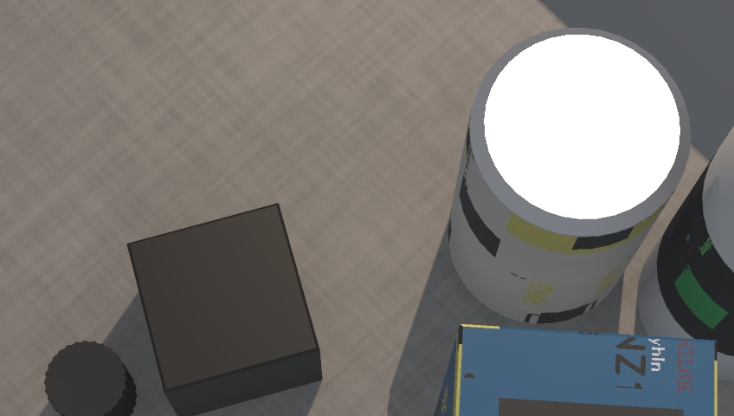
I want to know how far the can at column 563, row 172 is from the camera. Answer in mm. That's 480 mm.
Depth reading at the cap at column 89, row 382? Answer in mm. That's 553 mm.
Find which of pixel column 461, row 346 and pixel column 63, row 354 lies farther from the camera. I think pixel column 63, row 354.
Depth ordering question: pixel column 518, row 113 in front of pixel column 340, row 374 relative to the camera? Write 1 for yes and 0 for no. 1
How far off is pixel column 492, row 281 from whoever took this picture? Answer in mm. The camera is 556 mm from pixel column 492, row 281.
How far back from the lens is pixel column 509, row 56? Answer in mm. Pixel column 509, row 56 sits about 492 mm away.
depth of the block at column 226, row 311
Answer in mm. Approximately 538 mm.
